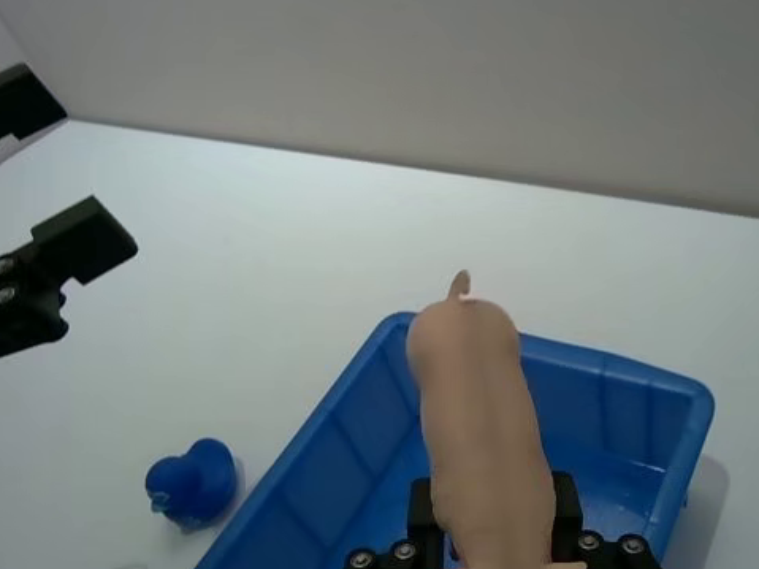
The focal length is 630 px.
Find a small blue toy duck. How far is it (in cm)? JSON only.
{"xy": [192, 482], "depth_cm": 35.1}
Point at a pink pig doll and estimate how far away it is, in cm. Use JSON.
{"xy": [477, 419], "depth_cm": 15.1}
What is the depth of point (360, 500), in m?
0.347
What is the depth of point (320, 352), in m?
0.449
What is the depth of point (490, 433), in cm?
15.1
